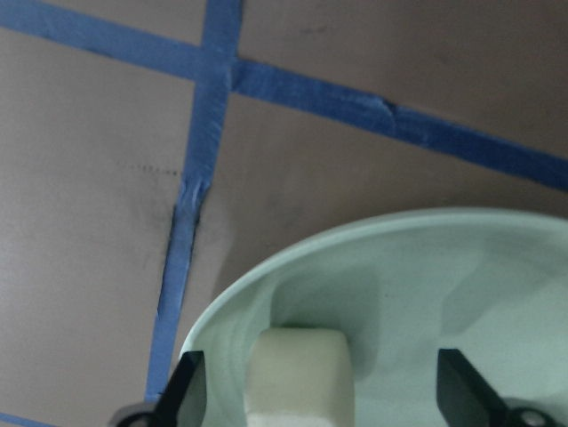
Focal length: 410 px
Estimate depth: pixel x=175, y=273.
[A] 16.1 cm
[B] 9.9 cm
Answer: [A] 16.1 cm
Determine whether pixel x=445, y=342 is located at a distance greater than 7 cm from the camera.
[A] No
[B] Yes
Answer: [B] Yes
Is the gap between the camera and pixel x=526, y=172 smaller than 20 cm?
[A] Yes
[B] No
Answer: [A] Yes
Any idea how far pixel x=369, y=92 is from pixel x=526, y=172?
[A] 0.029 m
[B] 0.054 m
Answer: [B] 0.054 m
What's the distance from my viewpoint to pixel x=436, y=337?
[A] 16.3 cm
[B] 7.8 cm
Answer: [A] 16.3 cm
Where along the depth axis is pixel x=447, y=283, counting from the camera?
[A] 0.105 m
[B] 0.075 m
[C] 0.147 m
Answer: [C] 0.147 m
